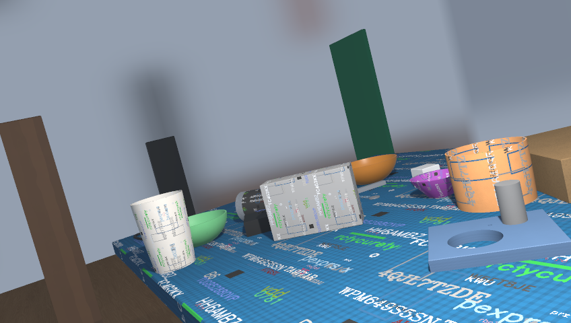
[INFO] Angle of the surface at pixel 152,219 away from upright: 4 deg
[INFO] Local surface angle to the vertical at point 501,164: 0 deg
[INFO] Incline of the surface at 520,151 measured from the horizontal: 90 deg
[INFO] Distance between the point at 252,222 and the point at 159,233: 161mm
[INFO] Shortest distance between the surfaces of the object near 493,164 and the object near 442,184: 23mm
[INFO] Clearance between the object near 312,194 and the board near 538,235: 137mm
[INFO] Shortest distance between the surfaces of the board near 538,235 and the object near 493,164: 58mm
